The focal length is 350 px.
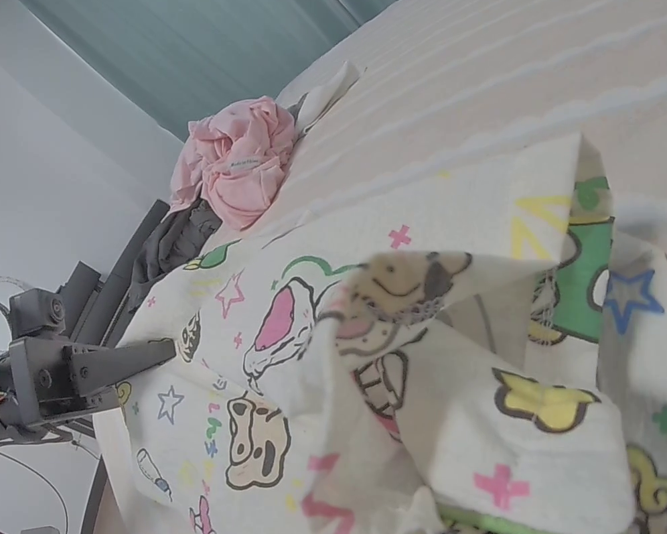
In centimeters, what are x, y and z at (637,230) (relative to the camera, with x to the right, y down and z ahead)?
(11.1, -1.5, 9.6)

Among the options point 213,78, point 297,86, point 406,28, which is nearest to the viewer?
point 406,28

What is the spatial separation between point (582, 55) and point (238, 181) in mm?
412

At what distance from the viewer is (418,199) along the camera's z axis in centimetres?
9.5

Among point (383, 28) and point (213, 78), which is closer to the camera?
point (383, 28)

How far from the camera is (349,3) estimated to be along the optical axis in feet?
4.31

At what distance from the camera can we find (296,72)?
1.73 metres

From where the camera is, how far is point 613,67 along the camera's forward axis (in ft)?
0.47

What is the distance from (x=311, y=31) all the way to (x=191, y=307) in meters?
1.71

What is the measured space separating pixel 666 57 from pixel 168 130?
2933mm

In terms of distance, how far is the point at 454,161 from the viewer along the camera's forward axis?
20.7 cm

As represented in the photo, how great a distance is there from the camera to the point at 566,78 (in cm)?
16.8

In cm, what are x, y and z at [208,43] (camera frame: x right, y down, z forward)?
(-74.2, -120.5, 173.4)

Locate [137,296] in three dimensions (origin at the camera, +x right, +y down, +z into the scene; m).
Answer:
(-0.362, 0.051, 0.619)

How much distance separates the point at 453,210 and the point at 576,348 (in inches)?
2.01

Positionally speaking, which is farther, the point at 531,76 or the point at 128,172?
the point at 128,172

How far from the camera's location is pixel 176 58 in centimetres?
189.2

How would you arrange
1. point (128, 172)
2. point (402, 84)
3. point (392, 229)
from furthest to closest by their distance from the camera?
1. point (128, 172)
2. point (402, 84)
3. point (392, 229)

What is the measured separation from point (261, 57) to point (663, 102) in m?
1.99

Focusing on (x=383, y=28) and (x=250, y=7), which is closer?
(x=383, y=28)

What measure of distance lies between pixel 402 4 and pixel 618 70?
97.4 cm

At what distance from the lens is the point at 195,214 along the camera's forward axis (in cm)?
65.4

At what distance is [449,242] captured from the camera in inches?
3.36
